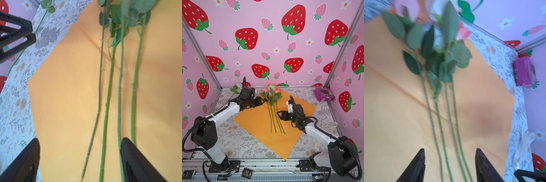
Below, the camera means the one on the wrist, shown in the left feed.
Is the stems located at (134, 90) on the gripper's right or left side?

Right

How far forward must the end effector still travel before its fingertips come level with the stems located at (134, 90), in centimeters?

Around 12.8 cm

